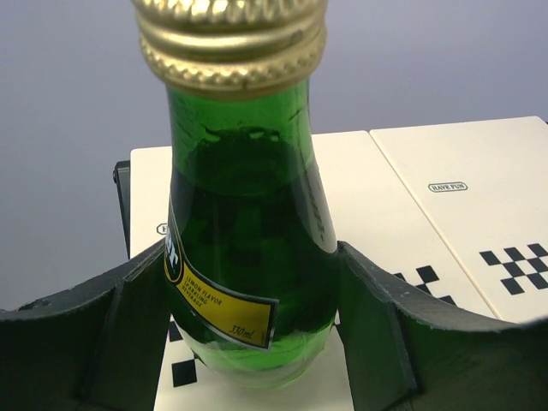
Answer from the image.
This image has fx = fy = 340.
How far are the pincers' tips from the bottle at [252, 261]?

5.1 cm

